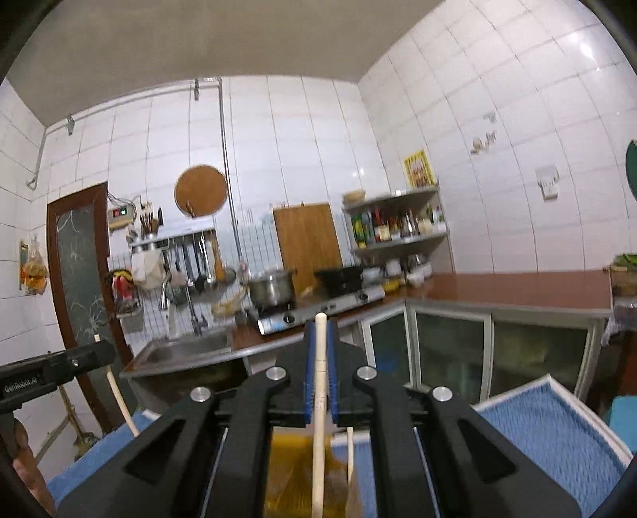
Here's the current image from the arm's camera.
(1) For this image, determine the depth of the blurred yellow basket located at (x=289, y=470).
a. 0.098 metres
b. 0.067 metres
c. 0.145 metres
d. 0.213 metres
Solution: d
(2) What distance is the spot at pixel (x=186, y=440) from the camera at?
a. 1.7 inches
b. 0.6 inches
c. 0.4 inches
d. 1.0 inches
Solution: a
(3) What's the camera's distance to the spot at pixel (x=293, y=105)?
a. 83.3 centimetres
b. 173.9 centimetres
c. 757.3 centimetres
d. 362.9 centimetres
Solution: b
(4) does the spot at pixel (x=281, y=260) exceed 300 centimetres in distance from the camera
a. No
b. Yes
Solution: a
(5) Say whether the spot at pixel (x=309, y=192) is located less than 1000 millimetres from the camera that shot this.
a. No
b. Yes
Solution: a
